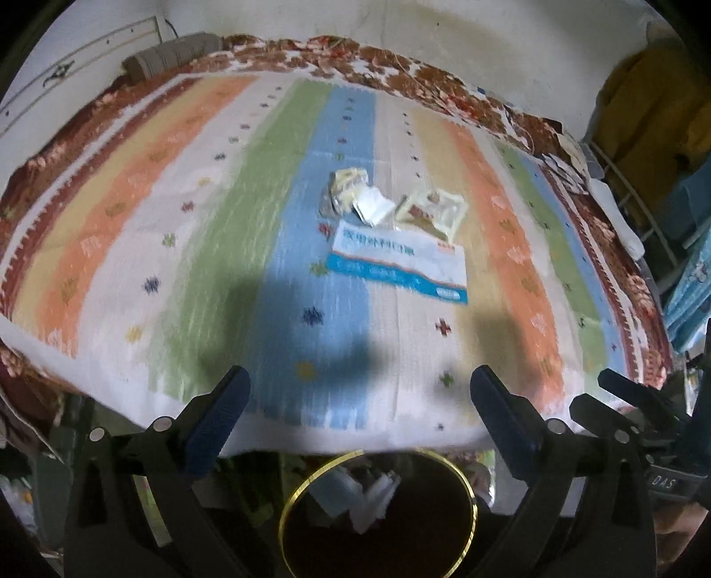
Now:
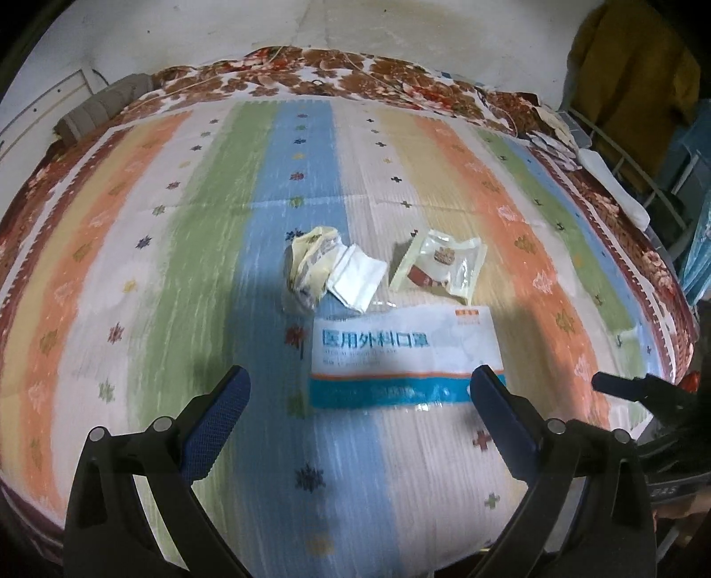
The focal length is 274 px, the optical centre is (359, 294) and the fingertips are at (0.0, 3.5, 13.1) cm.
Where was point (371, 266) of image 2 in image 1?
[384, 202]
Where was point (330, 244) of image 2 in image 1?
[360, 179]
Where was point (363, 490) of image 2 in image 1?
[349, 333]
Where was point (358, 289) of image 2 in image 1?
[373, 211]
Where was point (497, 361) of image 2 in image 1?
[463, 282]
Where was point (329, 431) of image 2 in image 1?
[334, 289]
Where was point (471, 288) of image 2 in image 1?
[452, 231]
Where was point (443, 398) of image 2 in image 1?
[417, 287]
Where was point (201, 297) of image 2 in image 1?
[262, 195]
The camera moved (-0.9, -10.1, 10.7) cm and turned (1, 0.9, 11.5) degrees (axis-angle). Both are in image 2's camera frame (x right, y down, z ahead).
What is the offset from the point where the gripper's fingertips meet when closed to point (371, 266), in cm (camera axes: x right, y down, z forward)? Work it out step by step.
Same point in image 1: (384, 202)
Lens distortion: too large to triangulate
Estimated depth ≈ 27.3 cm
Right of the camera = (x − centre x) × depth / focal length = (371 − 359) × 27.3 / 274 = 1.2 cm
Down from the camera = (y − centre y) × depth / focal length = (266 − 294) × 27.3 / 274 = -2.8 cm
From the fingertips = (right, down, depth) − fingertips = (1.2, -2.8, 27.3) − (0.0, 3.5, 13.1) = (1.2, -6.3, 14.2) cm
Between the fingers? no
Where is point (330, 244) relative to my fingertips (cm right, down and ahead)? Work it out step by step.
Same point in image 1: (360, 179)
Lens distortion: too large to triangulate
Estimated depth ≈ 24.6 cm
Right of the camera = (x − centre x) × depth / focal length = (330 − 359) × 24.6 / 274 = -2.6 cm
Down from the camera = (y − centre y) × depth / focal length = (244 − 294) × 24.6 / 274 = -4.5 cm
From the fingertips = (right, down, depth) − fingertips = (-2.6, -4.5, 24.6) − (0.0, 3.5, 13.1) = (-2.6, -8.0, 11.5) cm
Between the fingers? no
